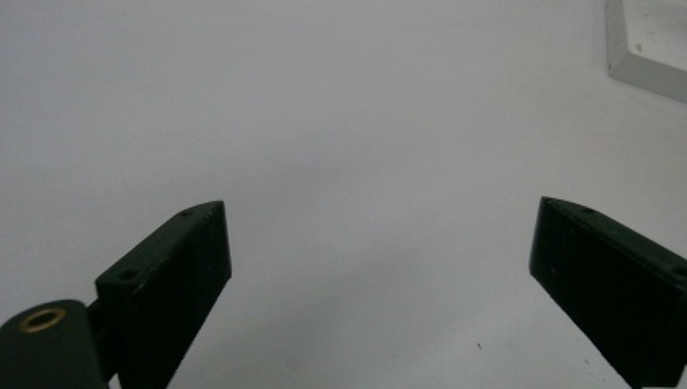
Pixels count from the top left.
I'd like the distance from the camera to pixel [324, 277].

Maybe 15.6 centimetres.

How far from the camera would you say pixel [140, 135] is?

Looks like 19.2 centimetres.

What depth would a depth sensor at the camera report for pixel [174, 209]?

The camera is 16.7 centimetres from pixel [174, 209].

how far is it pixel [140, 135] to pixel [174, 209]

I'd say 5.7 centimetres.

